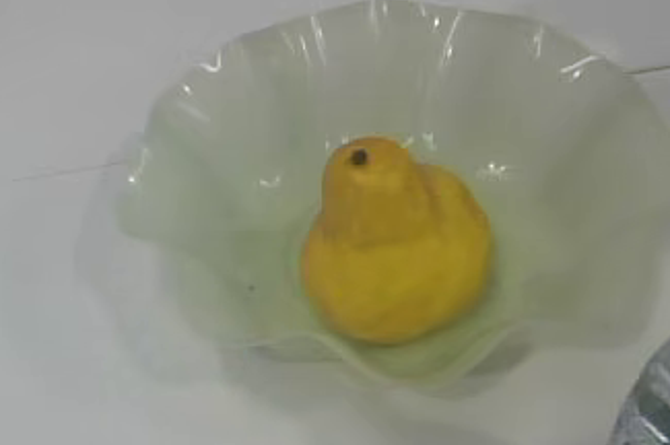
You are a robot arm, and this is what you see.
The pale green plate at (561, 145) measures 20.9 centimeters across.
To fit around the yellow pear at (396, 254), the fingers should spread 6.7 centimeters.
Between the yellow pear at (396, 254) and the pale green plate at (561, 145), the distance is 12.1 centimeters.
